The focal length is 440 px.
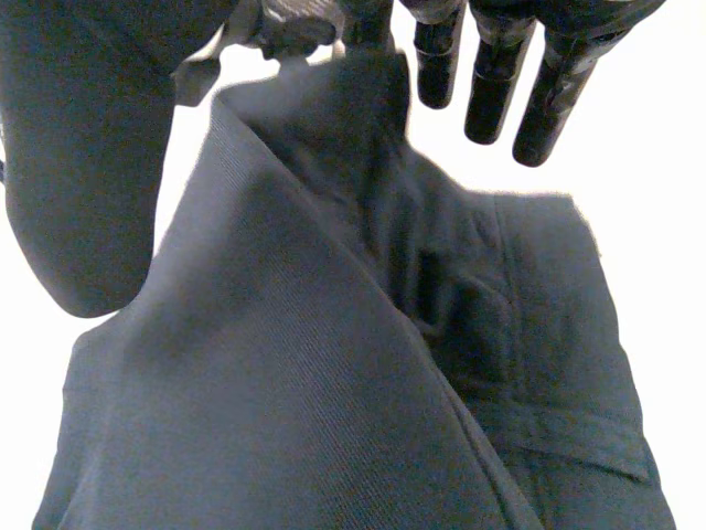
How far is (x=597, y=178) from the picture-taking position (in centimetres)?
61.0

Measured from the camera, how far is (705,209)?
1.756ft

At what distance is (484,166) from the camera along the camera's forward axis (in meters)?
0.723

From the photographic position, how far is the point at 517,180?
690mm

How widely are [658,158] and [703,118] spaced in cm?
6.1

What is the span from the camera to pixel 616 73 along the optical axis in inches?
22.22

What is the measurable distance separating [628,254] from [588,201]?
9.2cm

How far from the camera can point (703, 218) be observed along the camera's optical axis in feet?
1.764

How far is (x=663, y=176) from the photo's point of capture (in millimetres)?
555

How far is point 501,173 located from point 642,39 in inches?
9.70

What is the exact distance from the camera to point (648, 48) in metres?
0.535

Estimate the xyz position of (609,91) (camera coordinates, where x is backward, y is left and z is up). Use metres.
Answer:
(-0.574, -0.347, 0.227)

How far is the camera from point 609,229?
0.615 m

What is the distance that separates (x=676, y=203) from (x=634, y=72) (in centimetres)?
17.7

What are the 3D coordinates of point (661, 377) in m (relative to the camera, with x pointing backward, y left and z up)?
(-0.419, -0.304, -0.113)

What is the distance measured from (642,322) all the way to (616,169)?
0.735 ft

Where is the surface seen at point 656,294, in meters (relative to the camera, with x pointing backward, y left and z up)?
(-0.544, -0.389, -0.042)
